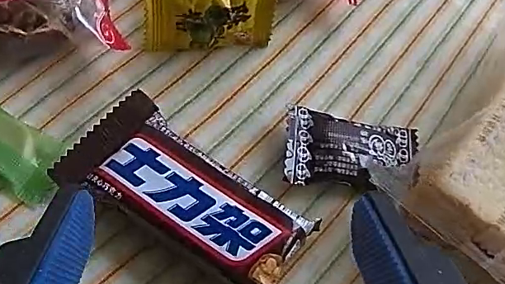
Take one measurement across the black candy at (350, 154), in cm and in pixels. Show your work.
True size ≈ 2.1 cm
Edges: (348, 184), (353, 122)
Size in the image = √((353 − 348)² + (184 − 122)²) = 62 px
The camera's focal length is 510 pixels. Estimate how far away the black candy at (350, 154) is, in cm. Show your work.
Depth = focal length × true size / size in the image = 510 × 2.1 / 62 = 17.3 cm
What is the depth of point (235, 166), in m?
0.17
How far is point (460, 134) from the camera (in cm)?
14.8
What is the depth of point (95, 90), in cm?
18.2
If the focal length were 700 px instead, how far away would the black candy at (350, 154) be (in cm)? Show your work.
Depth = focal length × true size / size in the image = 700 × 2.1 / 62 = 23.7 cm
